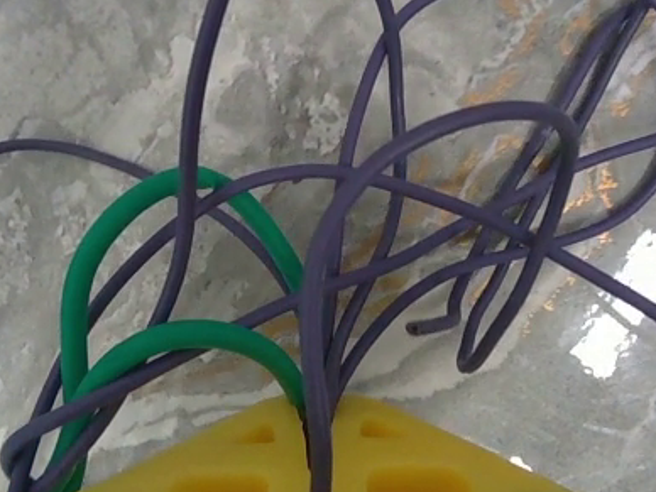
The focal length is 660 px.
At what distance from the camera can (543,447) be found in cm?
11.2

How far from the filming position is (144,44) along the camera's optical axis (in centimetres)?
10.2

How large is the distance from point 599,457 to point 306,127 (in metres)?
0.07

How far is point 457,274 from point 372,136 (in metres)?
0.03

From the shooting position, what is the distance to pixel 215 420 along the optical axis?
11.3cm

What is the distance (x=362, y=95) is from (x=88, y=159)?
0.149ft

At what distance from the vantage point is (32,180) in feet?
0.35

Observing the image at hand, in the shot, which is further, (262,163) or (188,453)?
(262,163)

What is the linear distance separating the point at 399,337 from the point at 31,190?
0.07 metres

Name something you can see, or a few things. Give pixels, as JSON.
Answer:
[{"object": "dark strand", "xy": [315, 469]}, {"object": "green strand", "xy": [146, 191]}]

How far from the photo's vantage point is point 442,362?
11.0 centimetres

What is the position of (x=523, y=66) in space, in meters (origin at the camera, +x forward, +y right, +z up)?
(0.101, 0.030, 0.028)

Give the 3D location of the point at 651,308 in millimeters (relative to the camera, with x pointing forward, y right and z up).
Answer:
(106, 51, -10)

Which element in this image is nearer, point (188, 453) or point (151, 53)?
point (188, 453)

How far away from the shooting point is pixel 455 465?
7.4 centimetres

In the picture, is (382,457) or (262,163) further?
(262,163)

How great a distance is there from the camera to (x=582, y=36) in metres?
0.10

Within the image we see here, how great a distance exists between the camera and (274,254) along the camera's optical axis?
93 millimetres
